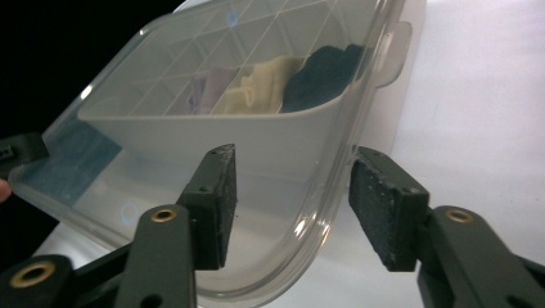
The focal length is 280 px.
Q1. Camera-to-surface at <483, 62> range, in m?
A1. The depth is 0.198 metres.

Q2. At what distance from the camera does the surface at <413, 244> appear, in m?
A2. Looks like 0.073 metres.

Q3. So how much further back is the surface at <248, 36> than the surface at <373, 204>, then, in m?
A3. Approximately 0.216 metres.

